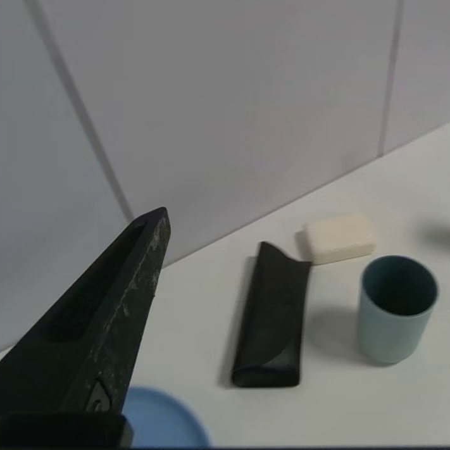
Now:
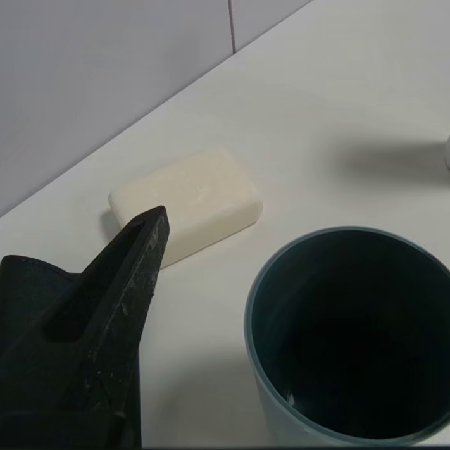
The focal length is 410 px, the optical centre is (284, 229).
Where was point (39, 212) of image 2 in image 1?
[266, 225]
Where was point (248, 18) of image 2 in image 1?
[393, 137]
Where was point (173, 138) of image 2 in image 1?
[336, 201]
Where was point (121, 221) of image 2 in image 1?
[308, 237]
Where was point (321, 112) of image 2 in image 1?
[423, 202]
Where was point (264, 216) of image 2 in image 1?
[376, 252]
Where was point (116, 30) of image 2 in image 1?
[322, 144]
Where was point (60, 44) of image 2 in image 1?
[298, 150]
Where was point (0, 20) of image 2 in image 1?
[280, 141]
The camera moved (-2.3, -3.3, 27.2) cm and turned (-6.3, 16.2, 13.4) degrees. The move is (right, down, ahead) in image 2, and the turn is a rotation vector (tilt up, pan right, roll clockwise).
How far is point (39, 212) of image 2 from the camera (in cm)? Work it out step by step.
Match in image 1: (266, 225)
Lens distortion: small
Corrected for the turn = (266, 225) rotated by (6.3, -16.2, -13.4) degrees = (140, 197)
Parallax in x = 140 - 39 = 101 px
Pixels from centre = 140 - 284 = -144 px
Depth = (focal length × move right - pixels from centre × move ahead) / parallax = (410 × (-2.3) - (-144) × 27.2) / 101 = (-943 - (-3916.8)) / 101 = 2973.8 / 101 = 29.4 cm
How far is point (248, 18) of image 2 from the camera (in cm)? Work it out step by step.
Match in image 1: (393, 137)
Lens distortion: small
Corrected for the turn = (393, 137) rotated by (6.3, -16.2, -13.4) degrees = (248, 82)
Parallax in y = 82 - 18 = 64 px
Pixels from centre = 82 - 229 = -147 px
Depth = (focal length × move down - pixels from centre × move ahead) / parallax = (410 × (-3.3) - (-147) × 27.2) / 64 = (-1353 - (-3998.4)) / 64 = 2645.4 / 64 = 41.3 cm
